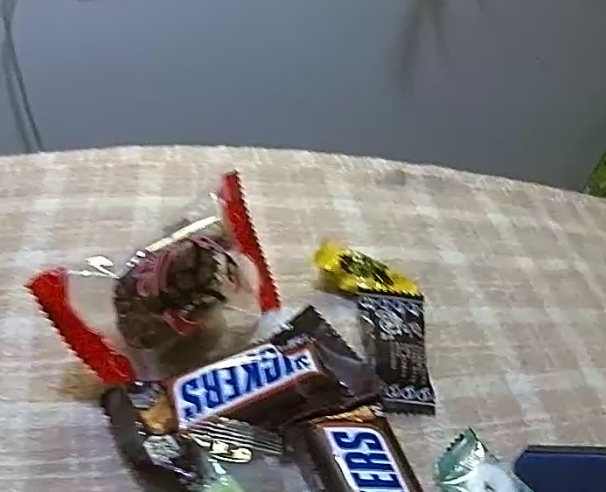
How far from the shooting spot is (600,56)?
73.6cm

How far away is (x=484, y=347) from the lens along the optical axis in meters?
0.218

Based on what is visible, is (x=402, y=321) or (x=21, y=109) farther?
(x=21, y=109)

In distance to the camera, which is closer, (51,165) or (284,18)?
(51,165)

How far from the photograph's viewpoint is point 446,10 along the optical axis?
2.176 feet

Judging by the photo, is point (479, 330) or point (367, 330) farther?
point (479, 330)

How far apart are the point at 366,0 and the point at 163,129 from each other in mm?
306

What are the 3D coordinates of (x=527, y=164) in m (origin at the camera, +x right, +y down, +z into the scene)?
(0.373, -0.154, 0.857)

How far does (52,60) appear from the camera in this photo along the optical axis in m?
0.588

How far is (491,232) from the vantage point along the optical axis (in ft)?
0.956

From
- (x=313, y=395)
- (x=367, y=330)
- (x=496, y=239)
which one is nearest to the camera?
(x=313, y=395)

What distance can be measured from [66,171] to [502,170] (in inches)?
29.65

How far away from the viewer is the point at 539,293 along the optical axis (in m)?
0.259

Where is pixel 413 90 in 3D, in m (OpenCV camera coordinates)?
(0.149, -0.226, 0.733)

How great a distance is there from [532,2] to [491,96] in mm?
165

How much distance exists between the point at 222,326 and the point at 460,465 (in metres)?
0.096

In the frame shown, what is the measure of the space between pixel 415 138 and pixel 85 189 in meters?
0.616

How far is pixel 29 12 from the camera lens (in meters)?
0.542

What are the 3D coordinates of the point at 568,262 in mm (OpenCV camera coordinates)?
(155, 3, 291)

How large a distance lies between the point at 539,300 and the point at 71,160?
251 millimetres

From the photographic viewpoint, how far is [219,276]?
175 mm

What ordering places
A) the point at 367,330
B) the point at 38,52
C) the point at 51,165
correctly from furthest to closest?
the point at 38,52 → the point at 51,165 → the point at 367,330

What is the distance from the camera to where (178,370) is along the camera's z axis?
0.564ft
